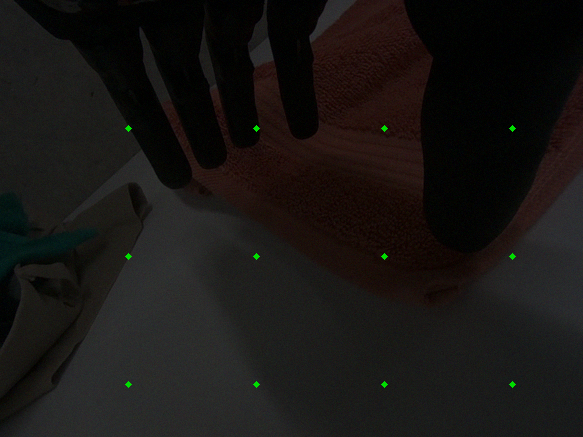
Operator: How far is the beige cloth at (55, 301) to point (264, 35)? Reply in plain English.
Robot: The distance separating the beige cloth at (55, 301) and point (264, 35) is roughly 0.546 meters.
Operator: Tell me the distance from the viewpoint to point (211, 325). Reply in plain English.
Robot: The camera is separated from point (211, 325) by 0.160 meters.
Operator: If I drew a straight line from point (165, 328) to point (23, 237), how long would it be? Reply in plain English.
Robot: The straight-line distance between point (165, 328) and point (23, 237) is 0.192 meters.
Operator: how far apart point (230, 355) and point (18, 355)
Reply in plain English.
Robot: The distance separating point (230, 355) and point (18, 355) is roughly 0.126 meters.
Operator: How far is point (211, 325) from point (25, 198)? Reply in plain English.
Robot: The 3D distance between point (211, 325) and point (25, 198) comes to 0.486 meters.
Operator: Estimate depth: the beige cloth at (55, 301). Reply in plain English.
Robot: Seen from the camera, the beige cloth at (55, 301) lies at a depth of 0.216 meters.
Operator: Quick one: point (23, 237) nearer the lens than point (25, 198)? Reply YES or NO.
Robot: YES
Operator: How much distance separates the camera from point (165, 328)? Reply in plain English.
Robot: Point (165, 328) lies at roughly 0.177 meters from the camera.
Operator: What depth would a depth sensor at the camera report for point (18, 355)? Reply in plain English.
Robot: The photo places point (18, 355) at a depth of 0.184 meters.
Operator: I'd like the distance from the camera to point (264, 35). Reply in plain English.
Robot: The camera is separated from point (264, 35) by 0.608 meters.
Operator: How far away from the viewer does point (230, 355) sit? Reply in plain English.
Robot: Point (230, 355) is at a depth of 0.142 meters.
